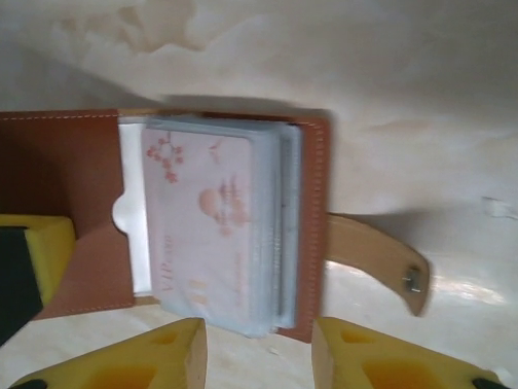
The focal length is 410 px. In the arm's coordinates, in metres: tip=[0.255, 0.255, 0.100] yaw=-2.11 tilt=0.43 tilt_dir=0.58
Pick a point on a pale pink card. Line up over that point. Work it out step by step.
Pale pink card: pixel (211, 231)
Going straight down, the gripper lands at: (338, 214)
Error right in the picture ≈ -0.054 m
Error up in the picture ≈ -0.010 m
Picture right, in the arm's axes = (cos(yaw), sin(yaw)) = (cos(-2.11), sin(-2.11)) = (-0.513, -0.858)
Picture up, in the arm's axes = (-sin(yaw), cos(yaw)) = (0.858, -0.513)
Move = error right × picture right + error up × picture up = -0.054 × (-0.513, -0.858) + (-0.010) × (0.858, -0.513) = (0.019, 0.051) m
Target = tip + move = (0.255, 0.255) + (0.019, 0.051) = (0.274, 0.306) m
Length of the move = √(0.019² + 0.051²) = 0.054 m
Lined up to begin with (within 0.02 m)? 0.054 ≥ 0.02, so no
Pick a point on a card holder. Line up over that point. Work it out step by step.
Card holder: pixel (51, 179)
Going straight down, the gripper lands at: (338, 214)
Error right in the picture ≈ -0.125 m
Error up in the picture ≈ 0.013 m
Picture right, in the arm's axes = (cos(yaw), sin(yaw)) = (cos(-2.11), sin(-2.11)) = (-0.513, -0.858)
Picture up, in the arm's axes = (-sin(yaw), cos(yaw)) = (0.858, -0.513)
Move = error right × picture right + error up × picture up = -0.125 × (-0.513, -0.858) + 0.013 × (0.858, -0.513) = (0.075, 0.101) m
Target = tip + move = (0.255, 0.255) + (0.075, 0.101) = (0.330, 0.356) m
Length of the move = √(0.075² + 0.101²) = 0.126 m
Lined up to begin with (within 0.02 m)? 0.126 ≥ 0.02, so no
